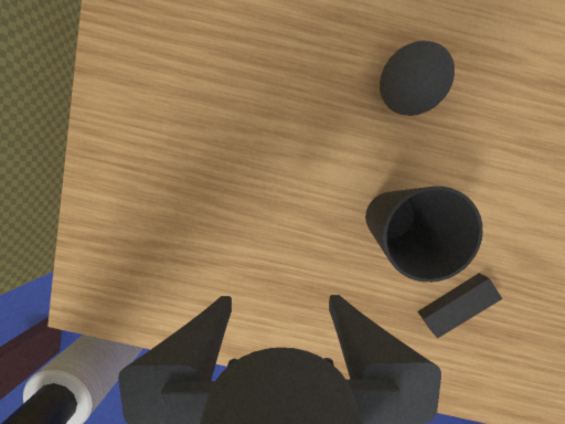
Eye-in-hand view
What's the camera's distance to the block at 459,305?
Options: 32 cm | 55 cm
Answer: 32 cm
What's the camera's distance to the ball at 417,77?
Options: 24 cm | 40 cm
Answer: 24 cm
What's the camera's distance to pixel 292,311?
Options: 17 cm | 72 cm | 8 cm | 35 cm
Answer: 35 cm
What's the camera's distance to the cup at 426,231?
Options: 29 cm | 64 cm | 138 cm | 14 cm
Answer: 29 cm
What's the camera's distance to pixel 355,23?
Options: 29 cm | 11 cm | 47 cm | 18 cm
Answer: 29 cm
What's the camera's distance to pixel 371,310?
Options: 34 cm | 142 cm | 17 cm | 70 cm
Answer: 34 cm
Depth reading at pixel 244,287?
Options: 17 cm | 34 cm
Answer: 34 cm
